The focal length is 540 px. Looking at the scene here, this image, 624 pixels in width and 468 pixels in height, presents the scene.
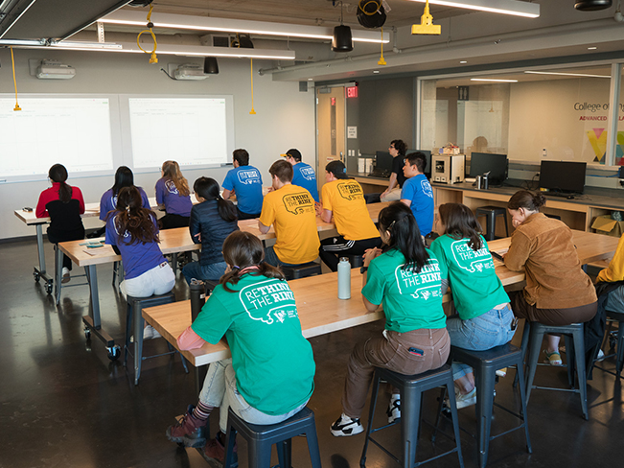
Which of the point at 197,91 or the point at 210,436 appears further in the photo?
the point at 197,91

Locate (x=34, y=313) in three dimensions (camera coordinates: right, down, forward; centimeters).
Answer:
(-262, 75, 506)

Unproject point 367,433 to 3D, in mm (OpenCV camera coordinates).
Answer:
(278, 1004, 2745)

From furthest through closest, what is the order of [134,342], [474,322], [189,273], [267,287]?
[189,273] → [134,342] → [474,322] → [267,287]

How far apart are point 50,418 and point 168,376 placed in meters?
0.77

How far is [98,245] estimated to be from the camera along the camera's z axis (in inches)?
168

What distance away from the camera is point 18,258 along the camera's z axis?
7.19 meters

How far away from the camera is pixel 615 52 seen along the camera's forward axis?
20.1 feet

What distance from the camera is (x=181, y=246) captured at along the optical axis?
4.26 m

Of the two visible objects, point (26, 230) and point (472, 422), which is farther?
point (26, 230)

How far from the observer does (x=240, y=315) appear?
2.14 m

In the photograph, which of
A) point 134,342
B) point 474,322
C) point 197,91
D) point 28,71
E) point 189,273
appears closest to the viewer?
point 474,322

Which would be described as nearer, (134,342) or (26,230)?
(134,342)

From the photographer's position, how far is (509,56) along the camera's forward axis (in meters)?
6.49

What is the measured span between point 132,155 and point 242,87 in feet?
7.74

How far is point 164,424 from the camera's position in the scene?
3142 mm

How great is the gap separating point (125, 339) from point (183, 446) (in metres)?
1.57

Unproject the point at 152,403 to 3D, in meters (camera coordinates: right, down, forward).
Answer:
(-1.00, 1.06, 3.38)

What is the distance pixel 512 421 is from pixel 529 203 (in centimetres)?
127

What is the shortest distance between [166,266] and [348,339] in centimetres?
157

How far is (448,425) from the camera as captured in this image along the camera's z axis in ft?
10.3

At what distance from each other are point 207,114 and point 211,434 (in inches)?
287

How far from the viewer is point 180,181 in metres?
5.65
